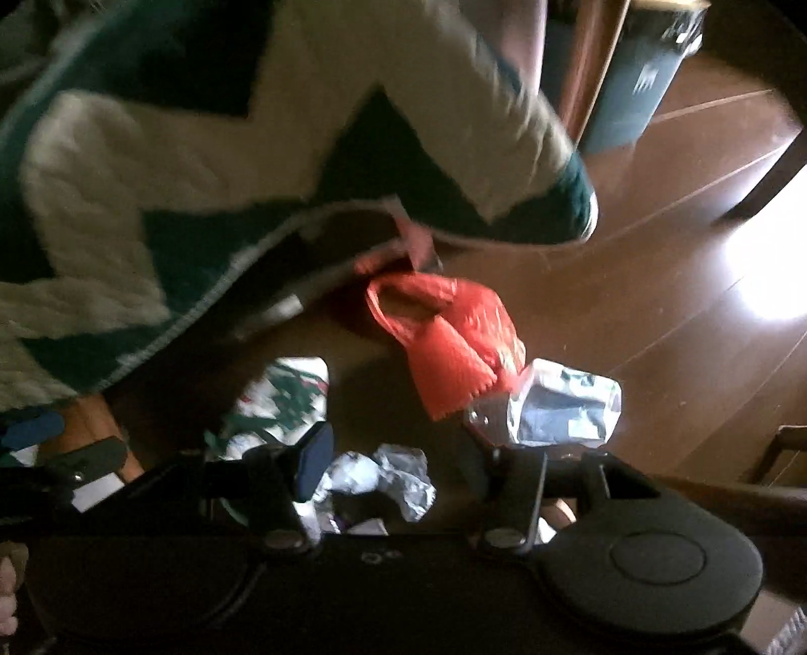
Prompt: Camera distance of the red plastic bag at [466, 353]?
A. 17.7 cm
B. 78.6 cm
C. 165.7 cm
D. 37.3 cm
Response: D. 37.3 cm

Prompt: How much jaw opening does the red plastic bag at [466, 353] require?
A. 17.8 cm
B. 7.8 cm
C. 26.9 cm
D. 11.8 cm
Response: D. 11.8 cm

